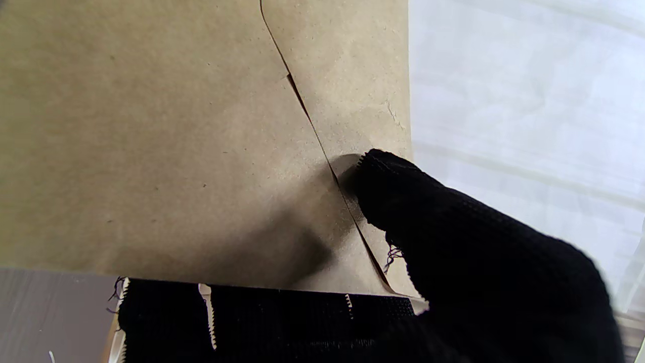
**Question:** Which is closer to the camera if you compare the spot at [632, 161] and the spot at [24, 305]?
**Answer:** The spot at [24, 305]

**Question:** what is distance of the spot at [482, 93] to the camera
**Answer:** 53.1 centimetres

**Question:** When you look at this photo, can you tell me which of the two, the spot at [273, 54] or the spot at [562, 38], is positioned farther away from the camera that took it?
**Answer:** The spot at [562, 38]

**Question:** Estimate the real-world distance between the spot at [24, 305] and the spot at [562, 38].
**Answer:** 88.4 centimetres

**Question:** Could you tell me how far apart the spot at [482, 93] and the spot at [273, 54] really are?
**Answer:** 56.0 centimetres

